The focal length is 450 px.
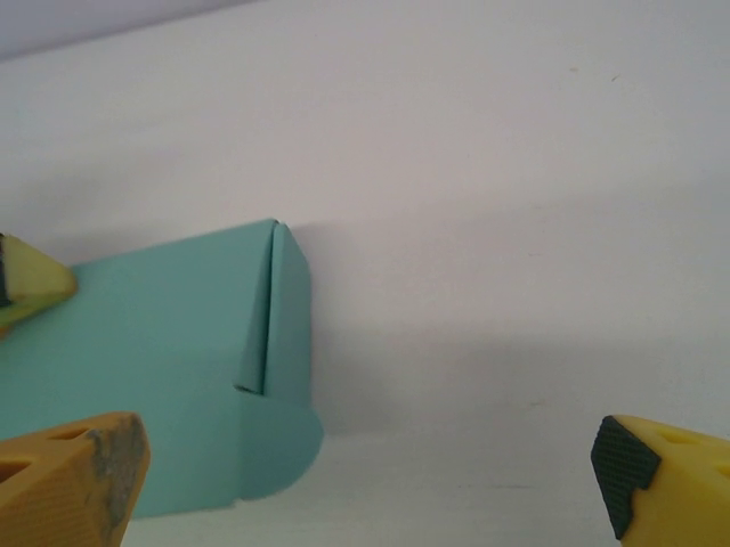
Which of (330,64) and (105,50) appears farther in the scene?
(105,50)

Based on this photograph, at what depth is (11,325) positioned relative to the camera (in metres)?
0.23

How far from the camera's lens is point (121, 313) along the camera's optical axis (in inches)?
8.61

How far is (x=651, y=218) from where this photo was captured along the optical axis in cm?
23.0

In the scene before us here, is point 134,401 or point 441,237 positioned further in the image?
point 441,237

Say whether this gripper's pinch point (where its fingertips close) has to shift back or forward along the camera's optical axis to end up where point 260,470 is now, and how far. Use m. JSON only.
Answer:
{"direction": "forward", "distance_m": 0.077}

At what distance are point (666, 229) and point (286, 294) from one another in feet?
0.64

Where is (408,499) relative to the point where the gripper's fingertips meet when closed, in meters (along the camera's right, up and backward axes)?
(0.016, -0.058, -0.089)

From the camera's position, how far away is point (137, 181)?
1.166 ft

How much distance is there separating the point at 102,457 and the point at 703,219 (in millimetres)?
268

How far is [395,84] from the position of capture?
34.9 cm

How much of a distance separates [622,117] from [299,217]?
212 mm

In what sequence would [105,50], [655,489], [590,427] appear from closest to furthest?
[655,489]
[590,427]
[105,50]

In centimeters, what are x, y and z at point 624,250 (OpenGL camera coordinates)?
(13.0, 1.2, -22.3)

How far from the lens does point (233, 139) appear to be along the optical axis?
0.36m

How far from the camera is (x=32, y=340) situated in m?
0.22

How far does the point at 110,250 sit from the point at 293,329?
0.18m

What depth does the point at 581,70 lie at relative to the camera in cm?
30.8

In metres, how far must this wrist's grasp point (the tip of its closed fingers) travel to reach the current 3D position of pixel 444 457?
0.11

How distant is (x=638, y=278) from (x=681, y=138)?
104mm

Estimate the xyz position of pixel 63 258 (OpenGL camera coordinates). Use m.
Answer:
(-0.223, 0.011, -0.324)

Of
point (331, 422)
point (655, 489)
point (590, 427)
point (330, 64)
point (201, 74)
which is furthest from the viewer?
point (201, 74)

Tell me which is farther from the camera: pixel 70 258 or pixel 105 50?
pixel 105 50

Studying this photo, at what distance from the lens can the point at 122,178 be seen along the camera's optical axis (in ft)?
1.19

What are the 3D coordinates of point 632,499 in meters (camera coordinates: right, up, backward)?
(0.049, -0.042, -0.082)

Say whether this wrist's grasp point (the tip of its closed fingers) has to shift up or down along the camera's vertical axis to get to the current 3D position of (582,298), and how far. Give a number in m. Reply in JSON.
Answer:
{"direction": "up", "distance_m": 0.024}

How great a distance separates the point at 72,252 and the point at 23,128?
0.24m
